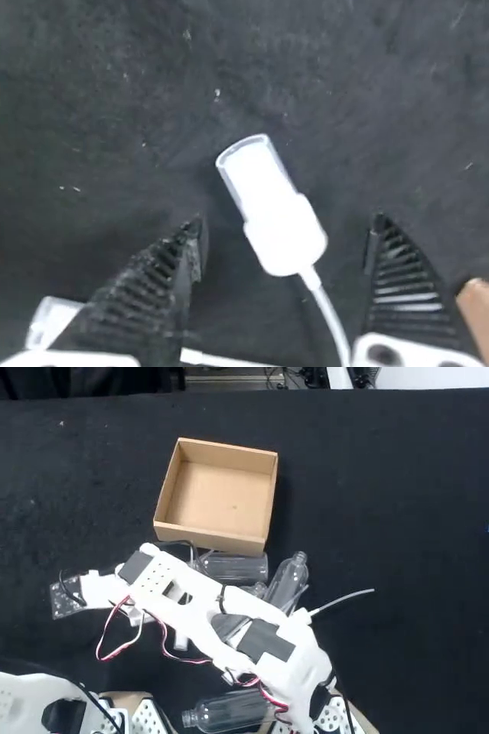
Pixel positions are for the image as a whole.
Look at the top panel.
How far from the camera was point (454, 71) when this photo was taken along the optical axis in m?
0.129

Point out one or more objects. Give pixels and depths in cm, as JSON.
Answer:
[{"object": "black table", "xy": [72, 75], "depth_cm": 11.7}]

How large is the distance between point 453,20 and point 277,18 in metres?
0.054

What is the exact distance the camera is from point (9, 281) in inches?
5.54

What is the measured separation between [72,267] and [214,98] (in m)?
0.078

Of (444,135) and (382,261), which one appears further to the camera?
(444,135)

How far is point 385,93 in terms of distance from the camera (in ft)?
0.426

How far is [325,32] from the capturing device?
0.395 ft

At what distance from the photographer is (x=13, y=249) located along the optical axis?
5.37 inches

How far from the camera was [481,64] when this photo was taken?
129mm

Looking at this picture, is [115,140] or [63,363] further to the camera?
[115,140]

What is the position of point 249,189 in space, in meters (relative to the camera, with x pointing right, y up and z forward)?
(0.002, -0.002, 0.129)

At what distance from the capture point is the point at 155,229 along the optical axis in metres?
0.139

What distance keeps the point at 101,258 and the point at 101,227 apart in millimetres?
12

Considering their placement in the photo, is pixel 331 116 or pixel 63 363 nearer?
pixel 63 363

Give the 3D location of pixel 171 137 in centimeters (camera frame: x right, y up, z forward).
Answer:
(-2.4, 1.5, 12.7)

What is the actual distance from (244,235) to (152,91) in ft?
0.195

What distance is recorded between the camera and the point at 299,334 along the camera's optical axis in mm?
165
